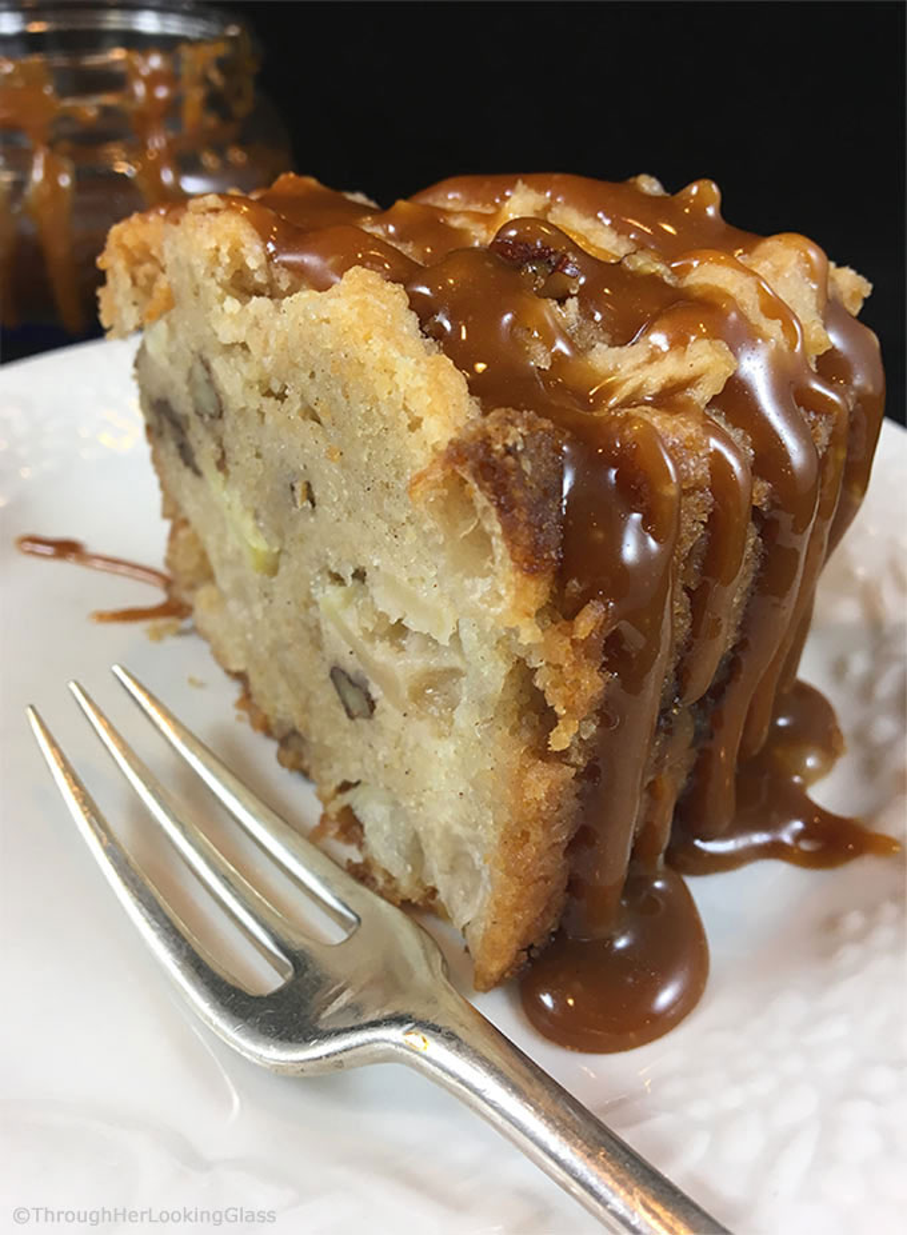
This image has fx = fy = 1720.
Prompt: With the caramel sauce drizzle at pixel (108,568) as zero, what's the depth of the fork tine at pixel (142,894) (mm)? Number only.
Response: -67

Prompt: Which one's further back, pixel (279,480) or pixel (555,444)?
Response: pixel (279,480)

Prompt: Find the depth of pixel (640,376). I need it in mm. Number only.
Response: 180

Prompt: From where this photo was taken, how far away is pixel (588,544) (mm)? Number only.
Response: 171

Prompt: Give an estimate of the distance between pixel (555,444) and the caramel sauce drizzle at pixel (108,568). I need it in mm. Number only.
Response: 111

